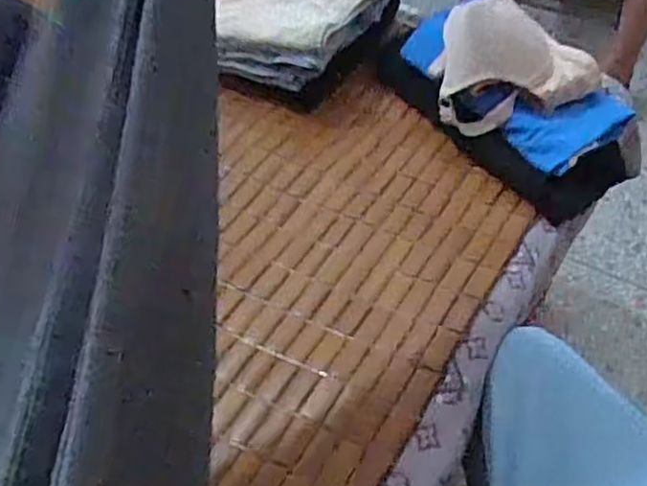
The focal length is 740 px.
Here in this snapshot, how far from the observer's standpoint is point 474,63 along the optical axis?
2.403ft

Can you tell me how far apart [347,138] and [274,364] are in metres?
0.303

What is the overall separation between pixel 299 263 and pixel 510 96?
27.5 cm

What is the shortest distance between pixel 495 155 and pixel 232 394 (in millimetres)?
366

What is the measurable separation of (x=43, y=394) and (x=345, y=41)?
0.634m

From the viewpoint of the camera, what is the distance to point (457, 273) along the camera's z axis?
0.668 meters

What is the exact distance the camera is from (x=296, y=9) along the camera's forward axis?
85.9 cm

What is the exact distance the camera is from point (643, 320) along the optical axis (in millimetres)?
1180

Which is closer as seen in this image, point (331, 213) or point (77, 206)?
point (77, 206)

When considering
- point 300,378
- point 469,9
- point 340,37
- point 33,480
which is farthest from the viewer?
point 340,37

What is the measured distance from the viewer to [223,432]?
23.08 inches

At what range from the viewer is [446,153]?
772mm

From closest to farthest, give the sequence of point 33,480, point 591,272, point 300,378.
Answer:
point 33,480, point 300,378, point 591,272

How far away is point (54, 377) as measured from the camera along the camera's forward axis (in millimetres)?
312

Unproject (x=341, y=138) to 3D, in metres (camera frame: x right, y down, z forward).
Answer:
(0.023, -0.116, 0.826)

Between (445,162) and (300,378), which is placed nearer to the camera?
(300,378)

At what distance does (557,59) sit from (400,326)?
0.338 m

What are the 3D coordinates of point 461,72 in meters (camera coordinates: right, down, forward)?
(0.142, -0.173, 0.738)

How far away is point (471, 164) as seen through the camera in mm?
765

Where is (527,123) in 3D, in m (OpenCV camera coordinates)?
(0.214, -0.125, 0.746)

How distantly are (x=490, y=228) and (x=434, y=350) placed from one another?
154mm

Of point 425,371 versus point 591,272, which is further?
point 591,272

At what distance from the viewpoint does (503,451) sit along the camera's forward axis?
0.531 meters
